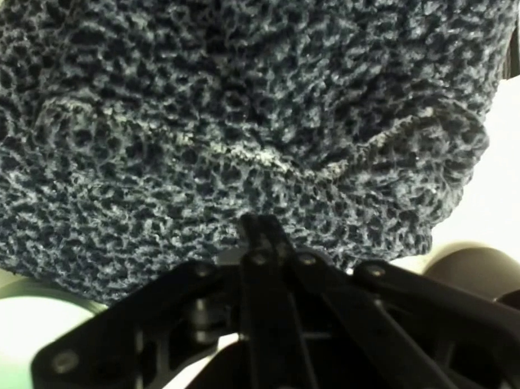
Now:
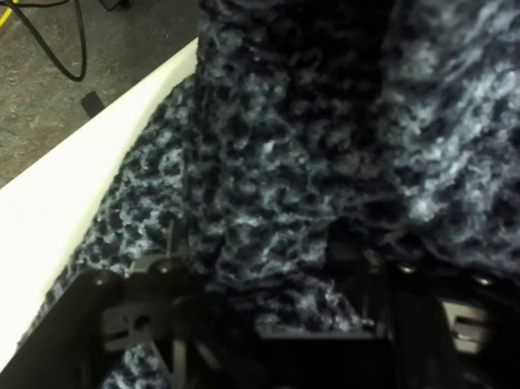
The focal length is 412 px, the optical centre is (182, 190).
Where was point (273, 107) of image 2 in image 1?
out of view
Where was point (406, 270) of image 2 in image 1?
on the gripper
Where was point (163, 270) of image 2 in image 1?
on the gripper
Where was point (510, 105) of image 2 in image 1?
out of view
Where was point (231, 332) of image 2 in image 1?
on the gripper
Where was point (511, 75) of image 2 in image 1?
out of view
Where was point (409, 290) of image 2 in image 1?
on the gripper
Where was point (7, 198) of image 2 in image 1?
out of view
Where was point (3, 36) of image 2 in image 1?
out of view
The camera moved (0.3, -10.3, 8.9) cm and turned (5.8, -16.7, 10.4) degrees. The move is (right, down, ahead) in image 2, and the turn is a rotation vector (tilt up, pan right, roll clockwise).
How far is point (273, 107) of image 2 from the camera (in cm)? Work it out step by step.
In image 1: out of view, so can't triangulate
Estimated depth ≈ 13.4 cm
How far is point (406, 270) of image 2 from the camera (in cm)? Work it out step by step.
In image 1: it moves with the camera, so can't triangulate
Estimated depth ≈ 11.8 cm
